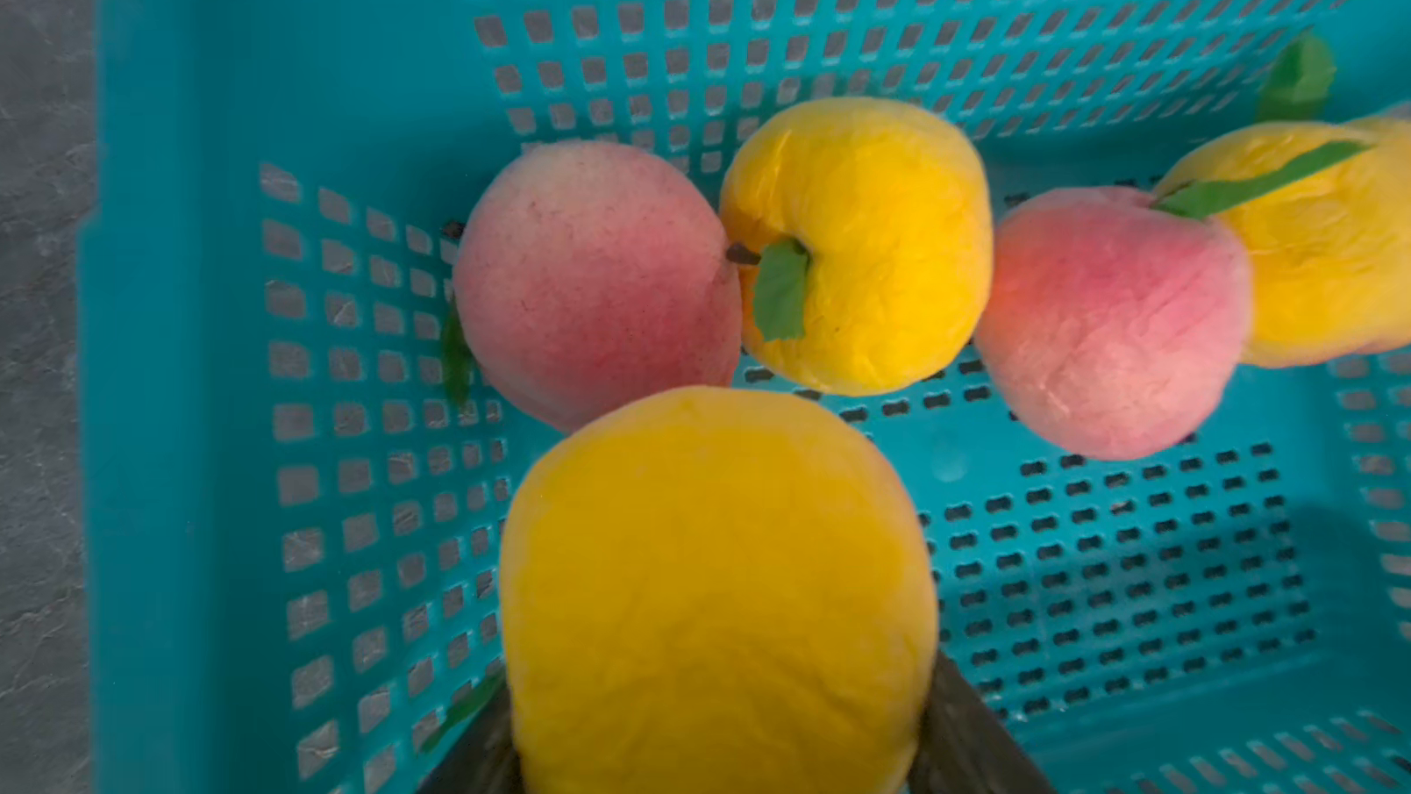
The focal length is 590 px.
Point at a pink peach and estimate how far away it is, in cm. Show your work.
Pixel: (596, 282)
Endpoints: (458, 317), (725, 239)
Apparent size = √((725 − 458)² + (317 − 239)²) = 278 px
Actual size ≈ 6.3 cm
Distance from the camera = focal length × actual size ÷ apparent size = 590 × 6.3 ÷ 278 = 13.4 cm
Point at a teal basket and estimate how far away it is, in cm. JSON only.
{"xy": [1257, 626], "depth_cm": 20.9}
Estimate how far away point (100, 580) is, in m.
0.086
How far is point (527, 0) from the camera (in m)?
0.126
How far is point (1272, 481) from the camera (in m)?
0.216
